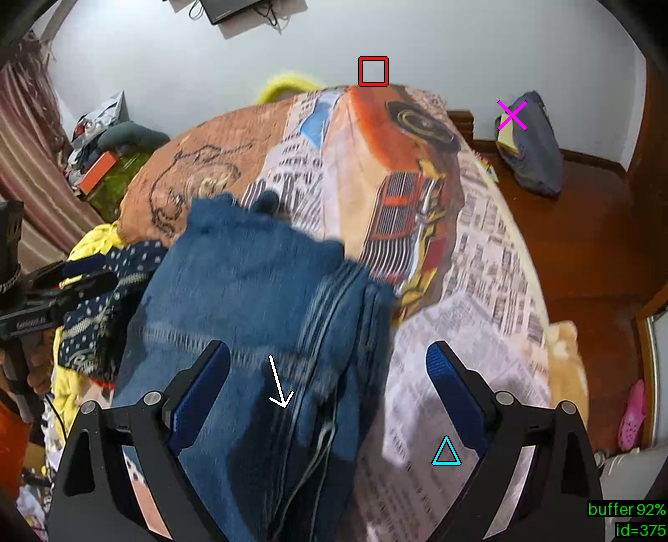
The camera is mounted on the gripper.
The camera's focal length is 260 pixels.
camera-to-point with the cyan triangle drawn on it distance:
0.137m.
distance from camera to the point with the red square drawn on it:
0.870m.
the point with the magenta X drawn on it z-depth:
0.757m.
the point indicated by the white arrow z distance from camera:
0.124m.
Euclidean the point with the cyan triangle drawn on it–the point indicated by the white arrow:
0.122m.
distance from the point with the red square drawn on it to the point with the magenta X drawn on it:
0.665m.
